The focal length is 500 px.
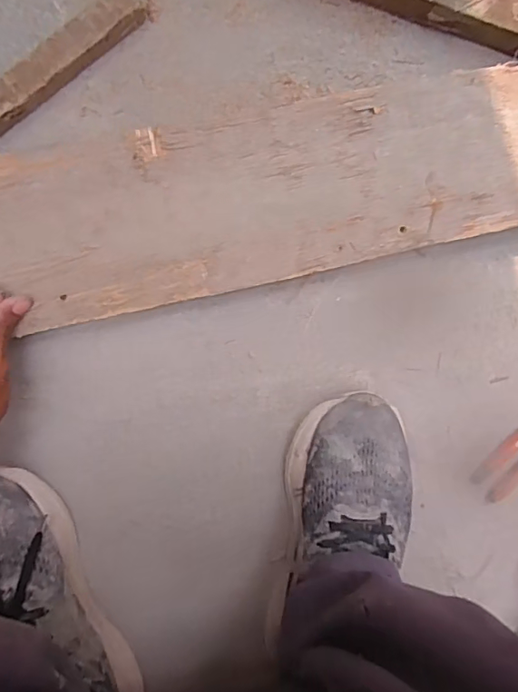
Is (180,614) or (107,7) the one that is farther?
(180,614)

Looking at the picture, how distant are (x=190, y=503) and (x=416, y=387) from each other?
9.77 inches

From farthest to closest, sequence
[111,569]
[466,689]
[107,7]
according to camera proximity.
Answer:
[111,569] → [107,7] → [466,689]

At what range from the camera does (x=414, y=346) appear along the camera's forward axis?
49.8 centimetres

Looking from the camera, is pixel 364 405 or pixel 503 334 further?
pixel 503 334

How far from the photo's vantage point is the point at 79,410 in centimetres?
46.9

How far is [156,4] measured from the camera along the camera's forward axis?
0.41 meters

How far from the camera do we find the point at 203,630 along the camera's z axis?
522 mm

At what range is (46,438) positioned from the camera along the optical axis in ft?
1.53

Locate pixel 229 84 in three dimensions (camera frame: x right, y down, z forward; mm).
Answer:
(-26, -234, 436)

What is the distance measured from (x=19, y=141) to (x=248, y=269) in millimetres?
221

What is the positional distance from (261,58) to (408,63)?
0.14 metres

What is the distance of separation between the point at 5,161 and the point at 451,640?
44.1cm

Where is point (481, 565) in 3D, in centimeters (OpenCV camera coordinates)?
(23.1, 22.6, 54.1)

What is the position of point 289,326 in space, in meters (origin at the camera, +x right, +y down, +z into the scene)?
(0.029, -0.019, 0.476)

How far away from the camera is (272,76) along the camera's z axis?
1.436ft

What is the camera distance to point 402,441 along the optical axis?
458mm

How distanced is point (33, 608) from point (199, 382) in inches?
8.68

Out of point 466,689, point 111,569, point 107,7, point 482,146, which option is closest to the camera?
point 466,689

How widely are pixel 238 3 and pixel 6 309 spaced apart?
0.33 m

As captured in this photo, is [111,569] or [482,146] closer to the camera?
[482,146]

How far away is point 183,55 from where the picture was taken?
1.390ft

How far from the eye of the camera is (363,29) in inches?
17.44
